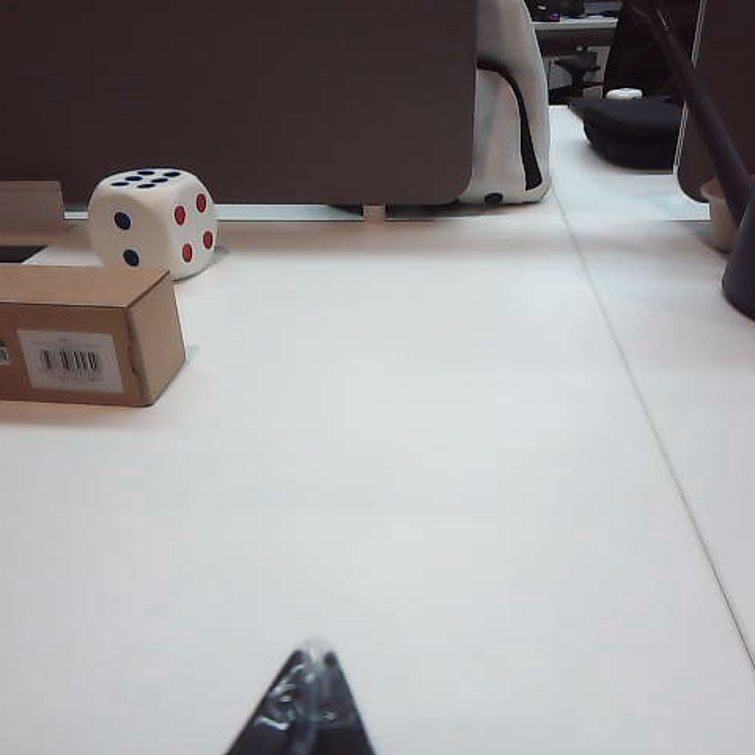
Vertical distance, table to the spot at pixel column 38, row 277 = 2.6 inches
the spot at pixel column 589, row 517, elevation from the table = 0.0 inches
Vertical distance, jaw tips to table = 5.9 inches
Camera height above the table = 9.0 inches
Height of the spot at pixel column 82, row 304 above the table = 2.6 inches
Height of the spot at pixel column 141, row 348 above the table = 1.5 inches
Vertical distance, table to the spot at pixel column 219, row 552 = 0.0 inches
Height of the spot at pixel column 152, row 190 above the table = 3.1 inches
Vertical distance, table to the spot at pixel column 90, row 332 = 1.9 inches
